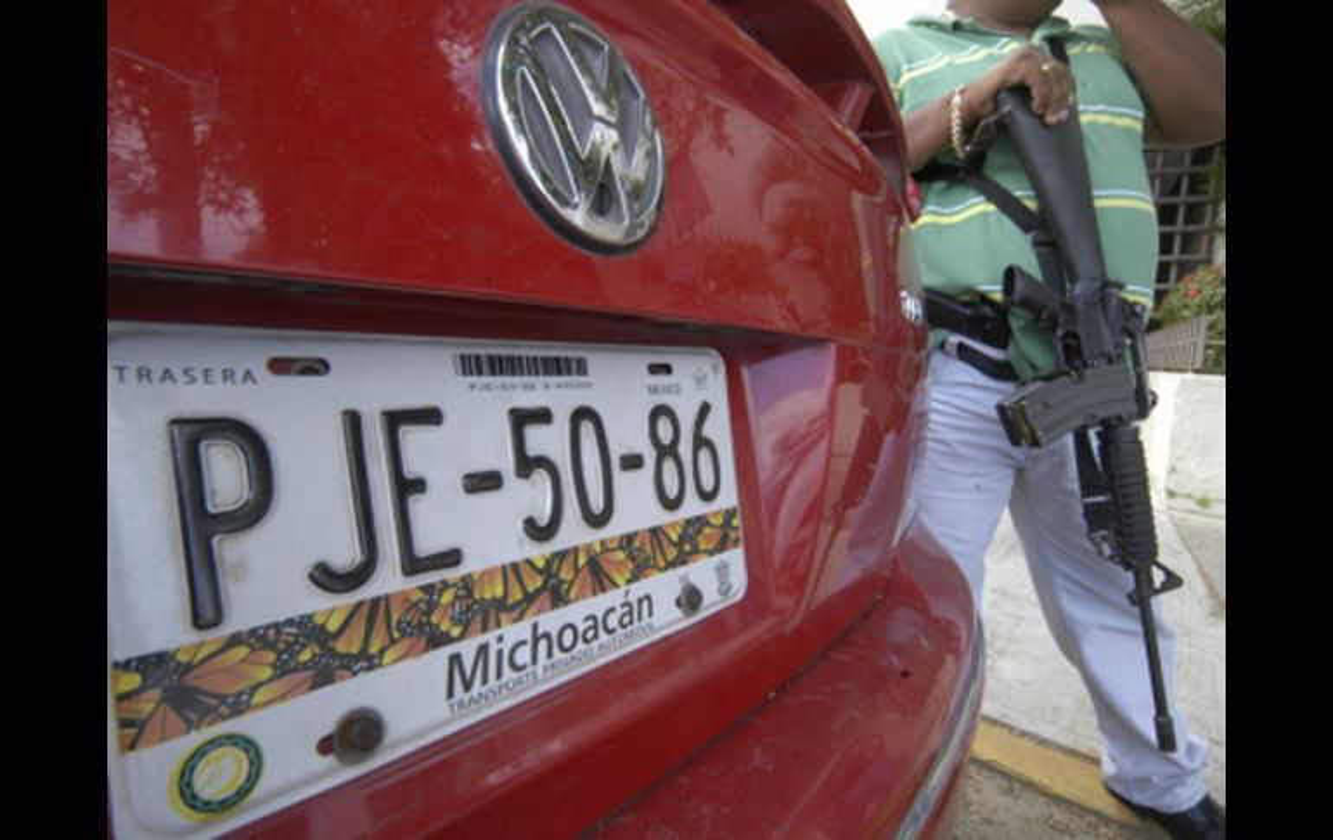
The real-world length of the white license plate at (383, 548) comes to approximately 32 cm.
For the white trouser versus the white license plate at (383, 548), the deeper object is the white trouser.
